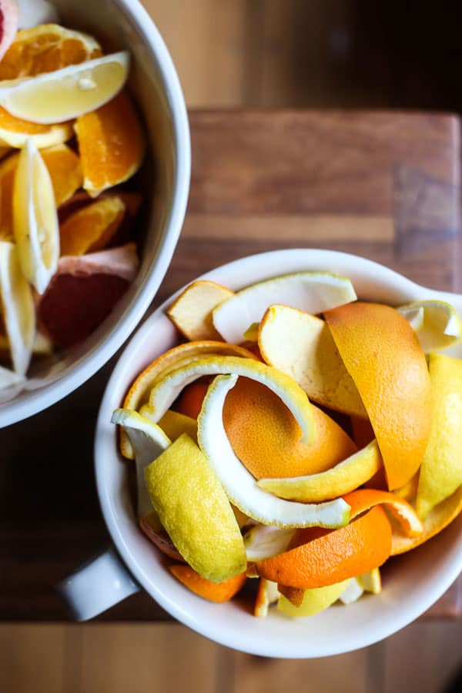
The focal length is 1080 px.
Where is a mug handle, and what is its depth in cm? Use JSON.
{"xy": [97, 586], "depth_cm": 62.5}
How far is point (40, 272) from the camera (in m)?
0.639
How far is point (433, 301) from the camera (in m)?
0.645
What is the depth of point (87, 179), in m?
0.641
